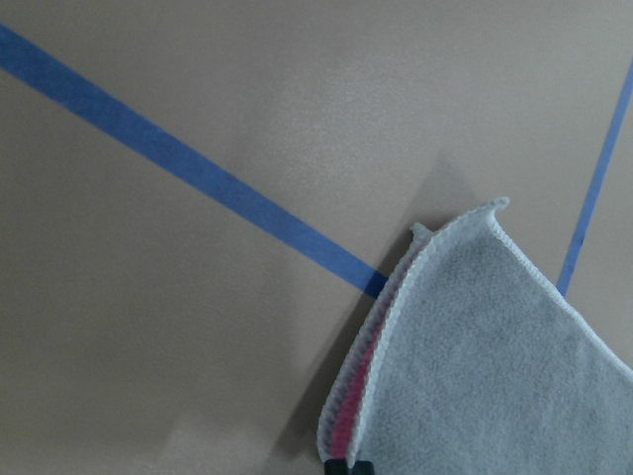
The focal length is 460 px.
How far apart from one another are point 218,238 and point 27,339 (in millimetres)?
60

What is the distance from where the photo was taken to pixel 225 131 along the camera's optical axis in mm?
150

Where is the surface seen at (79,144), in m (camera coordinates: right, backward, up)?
(-0.067, -0.130, 0.027)

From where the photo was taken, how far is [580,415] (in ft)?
0.806

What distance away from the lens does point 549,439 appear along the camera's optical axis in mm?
233

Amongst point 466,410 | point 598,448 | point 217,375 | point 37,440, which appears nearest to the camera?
point 37,440

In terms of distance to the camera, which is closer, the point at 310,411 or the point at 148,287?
the point at 148,287

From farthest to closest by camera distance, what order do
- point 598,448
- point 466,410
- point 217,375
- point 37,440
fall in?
1. point 598,448
2. point 466,410
3. point 217,375
4. point 37,440

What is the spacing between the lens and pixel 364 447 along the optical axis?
176 mm

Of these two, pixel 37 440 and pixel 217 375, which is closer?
pixel 37 440

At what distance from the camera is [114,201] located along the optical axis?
13.5 centimetres

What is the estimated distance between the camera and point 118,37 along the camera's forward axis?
0.133 metres

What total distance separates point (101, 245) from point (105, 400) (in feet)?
0.150

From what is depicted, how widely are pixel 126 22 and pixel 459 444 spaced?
8.13 inches

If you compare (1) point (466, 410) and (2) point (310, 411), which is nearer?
(2) point (310, 411)

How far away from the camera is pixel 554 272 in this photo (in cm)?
24.2

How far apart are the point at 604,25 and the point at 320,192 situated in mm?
212

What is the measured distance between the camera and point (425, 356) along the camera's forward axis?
0.632 ft

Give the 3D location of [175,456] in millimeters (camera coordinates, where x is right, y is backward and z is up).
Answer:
(-45, -146, -69)

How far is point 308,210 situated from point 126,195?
6.2 centimetres

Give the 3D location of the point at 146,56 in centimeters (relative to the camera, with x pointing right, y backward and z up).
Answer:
(-5.1, -13.8, 5.5)

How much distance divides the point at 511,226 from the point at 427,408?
0.316ft

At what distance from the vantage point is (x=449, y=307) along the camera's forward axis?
199mm
